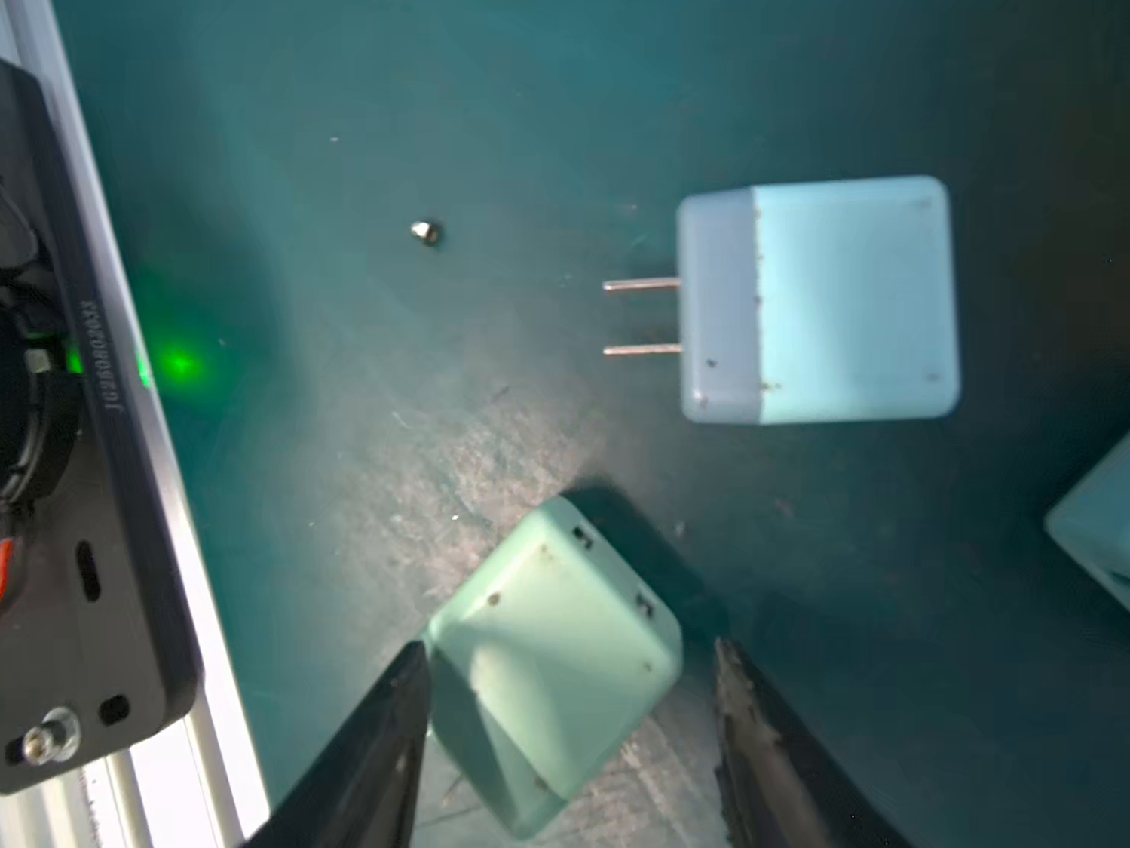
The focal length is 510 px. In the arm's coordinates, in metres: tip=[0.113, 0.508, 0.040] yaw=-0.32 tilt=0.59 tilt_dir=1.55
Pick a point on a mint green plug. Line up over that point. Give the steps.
Mint green plug: pixel (552, 662)
Going straight down, the gripper lands at: (584, 688)
Offset right in the picture ≈ -0.005 m
Offset up in the picture ≈ 0.006 m
Picture right, in the arm's axes = (cos(yaw), sin(yaw)) = (cos(-0.32), sin(-0.32)) = (0.949, -0.315)
Picture up, in the arm's axes = (-sin(yaw), cos(yaw)) = (0.315, 0.949)
Move = offset right * picture right + offset up * picture up = -0.005 * (0.949, -0.315) + 0.006 * (0.315, 0.949) = (-0.003, 0.007) m
New position = tip + move = (0.113, 0.508) + (-0.003, 0.007) = (0.110, 0.515) m
Length of the move = sqrt((-0.003)^2 + 0.007^2) = 0.008 m
Already lined up (within 0.02 m)? 0.008 < 0.02, so yes
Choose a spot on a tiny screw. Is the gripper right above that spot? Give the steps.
Tiny screw: pixel (426, 231)
Going straight down, the gripper lands at: (584, 688)
Offset right in the picture ≈ -0.046 m
Offset up in the picture ≈ 0.094 m
Picture right, in the arm's axes = (cos(yaw), sin(yaw)) = (cos(-0.32), sin(-0.32)) = (0.949, -0.315)
Picture up, in the arm's axes = (-sin(yaw), cos(yaw)) = (0.315, 0.949)
Move = offset right * picture right + offset up * picture up = -0.046 * (0.949, -0.315) + 0.094 * (0.315, 0.949) = (-0.014, 0.104) m
New position = tip + move = (0.113, 0.508) + (-0.014, 0.104) = (0.099, 0.612) m
Length of the move = sqrt((-0.014)^2 + 0.104^2) = 0.105 m
Lined up (within 0.02 m)? 0.105 >= 0.02, so no
